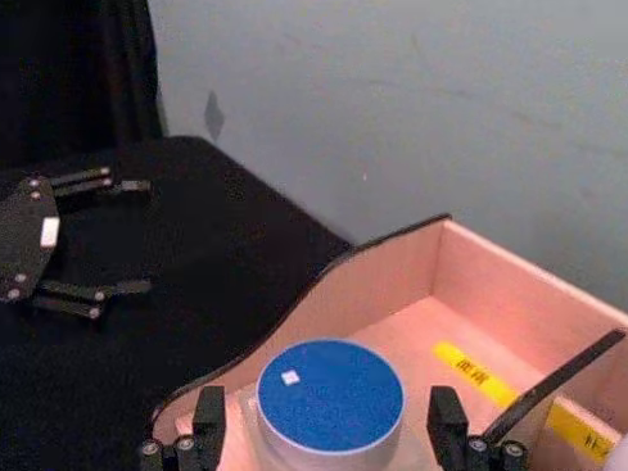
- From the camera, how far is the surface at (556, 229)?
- Relative to the camera, the surface at (556, 229) sits at a depth of 33.4 centimetres.
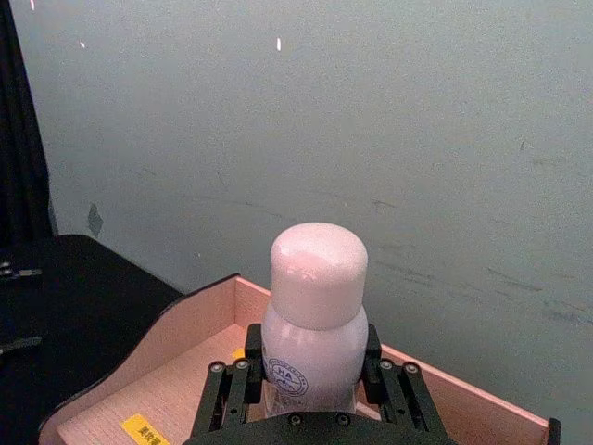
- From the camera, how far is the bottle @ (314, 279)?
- Relative to the camera, the bottle @ (314, 279) sits at a depth of 11.5 centimetres.
